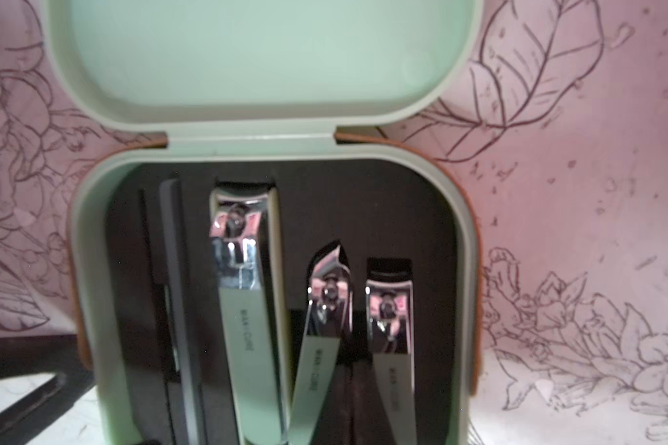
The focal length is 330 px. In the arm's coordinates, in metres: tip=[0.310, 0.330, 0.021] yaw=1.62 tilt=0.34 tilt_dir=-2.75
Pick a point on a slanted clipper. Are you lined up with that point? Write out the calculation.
Slanted clipper: at (326, 305)
Spot straight below the gripper: (358, 356)
Error right in the image ≈ -0.008 m
Error up in the image ≈ 0.022 m
Image right, in the arm's axes = (cos(yaw), sin(yaw)) = (cos(1.62), sin(1.62)) = (-0.049, 0.999)
Image up, in the arm's axes = (-sin(yaw), cos(yaw)) = (-0.999, -0.049)
Move = error right * image right + error up * image up = -0.008 * (-0.049, 0.999) + 0.022 * (-0.999, -0.049) = (-0.022, -0.009) m
Goal = tip + move = (0.310, 0.330) + (-0.022, -0.009) = (0.288, 0.321) m
Distance to move = sqrt((-0.022)^2 + (-0.009)^2) = 0.024 m
Lined up (within 0.02 m)? 0.024 >= 0.02, so no
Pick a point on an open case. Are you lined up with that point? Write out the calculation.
Open case: at (87, 265)
Spot straight below the gripper: (358, 356)
Error right in the image ≈ -0.075 m
Error up in the image ≈ 0.032 m
Image right, in the arm's axes = (cos(yaw), sin(yaw)) = (cos(1.62), sin(1.62)) = (-0.049, 0.999)
Image up, in the arm's axes = (-sin(yaw), cos(yaw)) = (-0.999, -0.049)
Move = error right * image right + error up * image up = -0.075 * (-0.049, 0.999) + 0.032 * (-0.999, -0.049) = (-0.028, -0.076) m
Goal = tip + move = (0.310, 0.330) + (-0.028, -0.076) = (0.282, 0.254) m
Distance to move = sqrt((-0.028)^2 + (-0.076)^2) = 0.081 m
Lined up (within 0.02 m)? 0.081 >= 0.02, so no
